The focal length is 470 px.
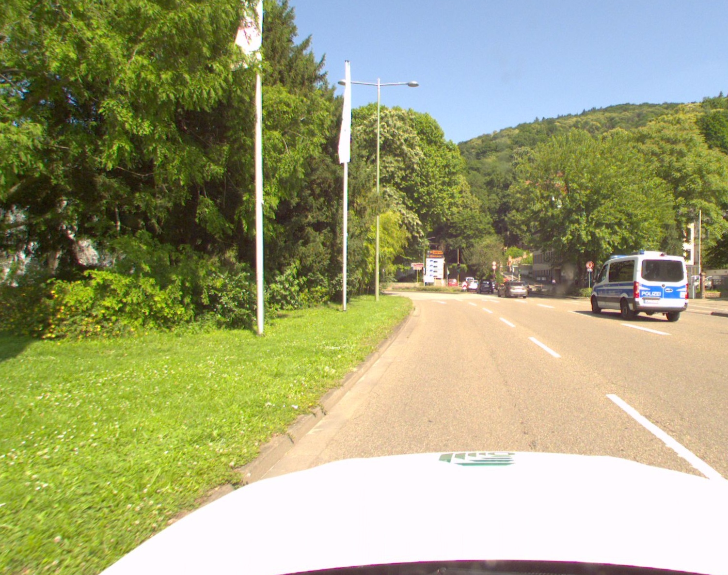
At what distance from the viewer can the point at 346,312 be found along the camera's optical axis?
18.6 meters

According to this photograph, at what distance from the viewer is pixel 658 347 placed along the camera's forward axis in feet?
28.7

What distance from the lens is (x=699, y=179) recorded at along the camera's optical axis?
43.3 metres

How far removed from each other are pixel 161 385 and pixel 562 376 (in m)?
5.39

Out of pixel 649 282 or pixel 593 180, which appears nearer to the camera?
pixel 649 282

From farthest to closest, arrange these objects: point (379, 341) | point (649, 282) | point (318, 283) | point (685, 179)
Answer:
point (685, 179), point (318, 283), point (649, 282), point (379, 341)

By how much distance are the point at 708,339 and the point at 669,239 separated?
4099 cm

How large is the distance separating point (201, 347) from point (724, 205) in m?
65.5

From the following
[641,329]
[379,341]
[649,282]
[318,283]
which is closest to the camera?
[379,341]

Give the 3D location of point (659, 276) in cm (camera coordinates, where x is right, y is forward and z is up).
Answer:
(1009, 1436, 35)

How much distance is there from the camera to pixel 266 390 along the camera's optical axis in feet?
20.3

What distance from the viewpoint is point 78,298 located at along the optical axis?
1051cm

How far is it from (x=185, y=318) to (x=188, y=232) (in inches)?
168

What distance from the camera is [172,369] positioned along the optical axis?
25.3ft

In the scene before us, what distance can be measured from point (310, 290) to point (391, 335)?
1010cm

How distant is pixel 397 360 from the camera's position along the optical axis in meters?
8.77

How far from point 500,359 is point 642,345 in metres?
3.44

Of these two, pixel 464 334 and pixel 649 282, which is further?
pixel 649 282

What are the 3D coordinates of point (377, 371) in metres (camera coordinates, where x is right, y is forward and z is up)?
(0.29, 8.05, -1.37)

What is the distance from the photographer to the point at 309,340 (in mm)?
10477

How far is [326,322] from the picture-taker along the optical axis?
47.1ft

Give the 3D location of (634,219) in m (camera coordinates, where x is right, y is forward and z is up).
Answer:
(22.28, 34.91, 5.49)

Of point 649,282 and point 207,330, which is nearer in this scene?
point 207,330
